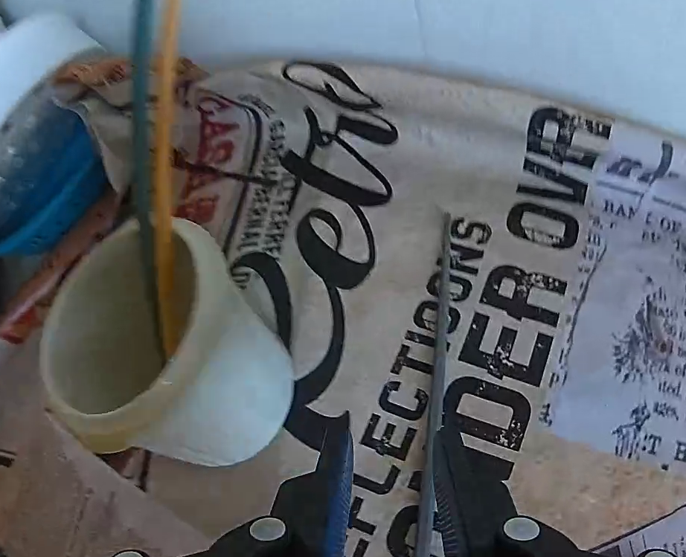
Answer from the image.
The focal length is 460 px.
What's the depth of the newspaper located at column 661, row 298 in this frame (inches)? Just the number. 7.9
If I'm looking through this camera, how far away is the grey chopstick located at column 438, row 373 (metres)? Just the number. 0.212
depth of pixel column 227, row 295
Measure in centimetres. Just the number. 15.9
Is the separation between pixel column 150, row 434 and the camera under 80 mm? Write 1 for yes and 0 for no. 0
